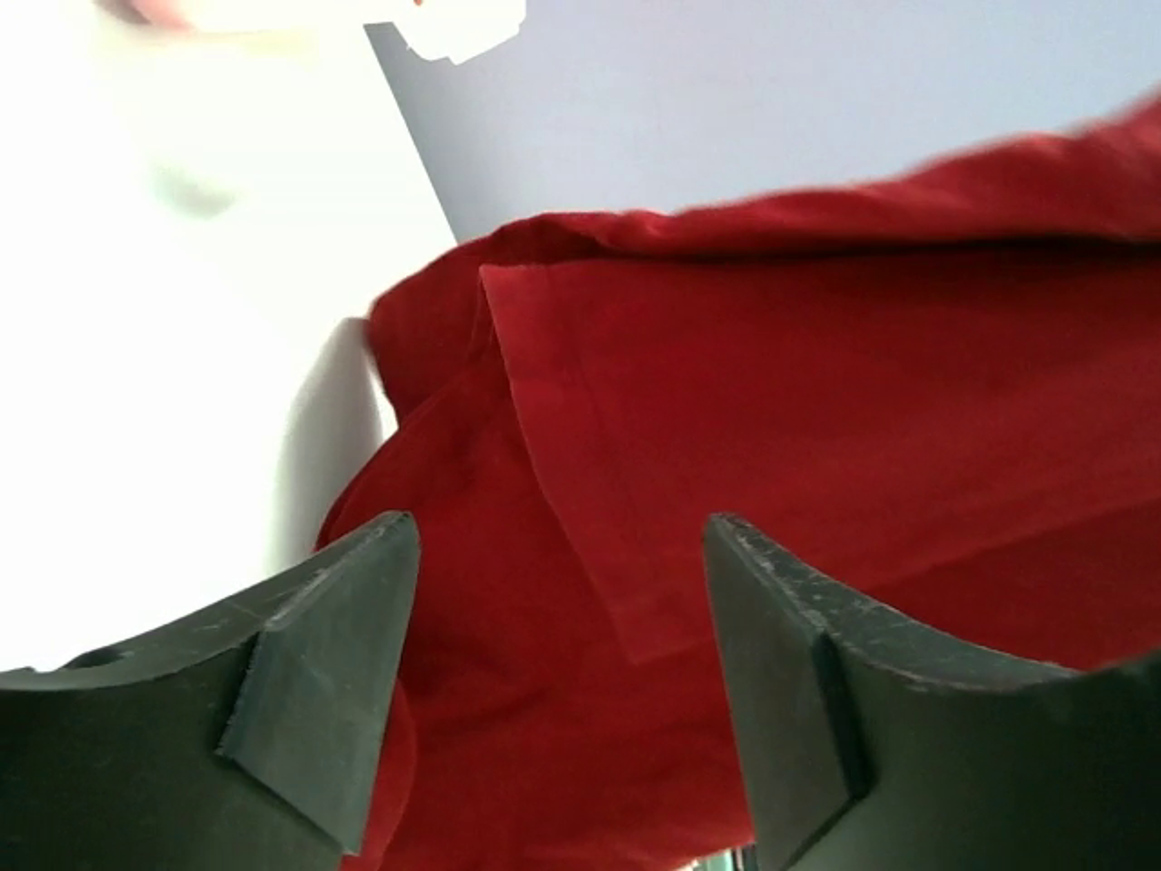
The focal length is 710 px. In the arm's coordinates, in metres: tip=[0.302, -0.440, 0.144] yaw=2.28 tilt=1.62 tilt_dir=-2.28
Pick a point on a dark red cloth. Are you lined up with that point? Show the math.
Dark red cloth: pixel (904, 371)
Where the gripper would land if lowered straight down: (83, 631)
Offset right in the image ≈ 0.058 m
Offset up in the image ≈ 0.086 m
Image right, in the arm's axes = (cos(yaw), sin(yaw)) = (cos(2.28), sin(2.28)) = (-0.651, 0.759)
Image up, in the arm's axes = (-sin(yaw), cos(yaw)) = (-0.759, -0.651)
Move = offset right × image right + offset up × image up = 0.058 × (-0.651, 0.759) + 0.086 × (-0.759, -0.651) = (-0.103, -0.012) m
Target = tip + move = (0.302, -0.440) + (-0.103, -0.012) = (0.199, -0.452) m
Length of the move = √((-0.103)² + (-0.012)²) = 0.104 m
Lined up (within 0.02 m)? 0.104 ≥ 0.02, so no
